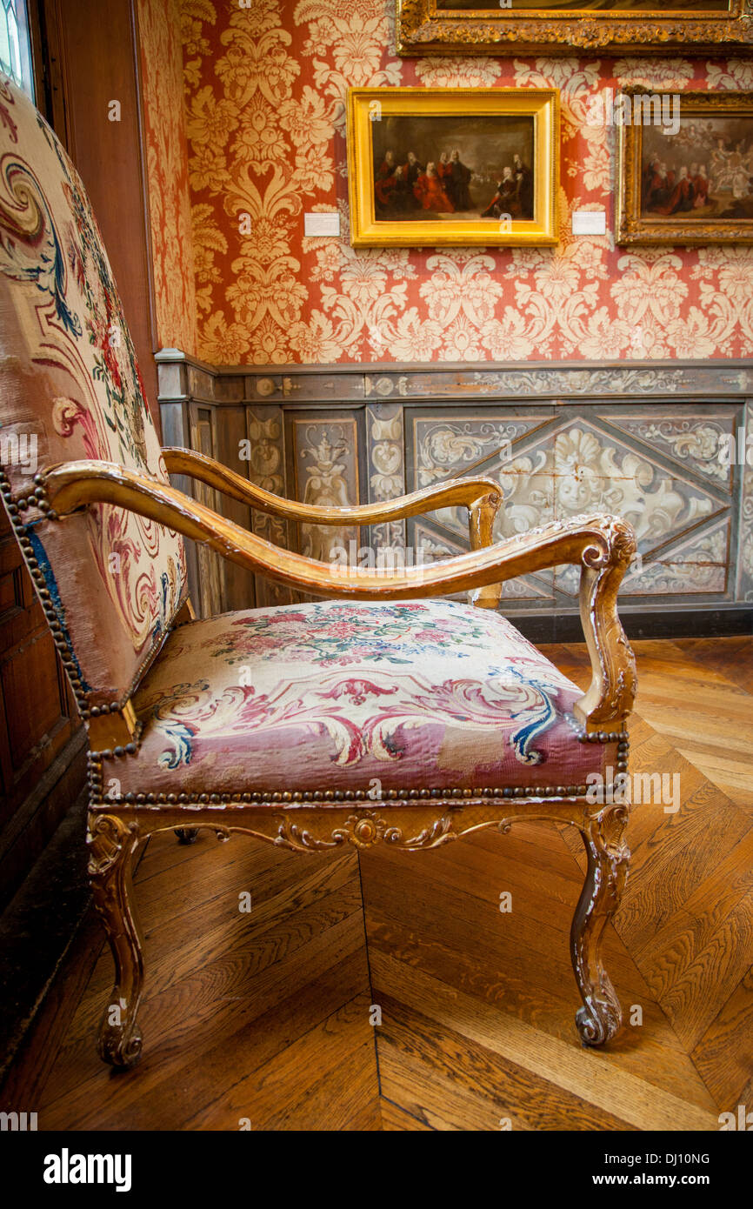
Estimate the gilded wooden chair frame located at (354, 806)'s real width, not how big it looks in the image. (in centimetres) 67.1
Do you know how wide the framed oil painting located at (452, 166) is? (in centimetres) 62.0
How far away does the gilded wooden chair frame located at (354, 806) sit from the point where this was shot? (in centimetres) 103.4
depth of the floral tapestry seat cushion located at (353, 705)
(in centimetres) 103.4
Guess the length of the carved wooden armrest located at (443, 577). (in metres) 0.647
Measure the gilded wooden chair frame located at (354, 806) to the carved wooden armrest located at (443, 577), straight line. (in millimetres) 282
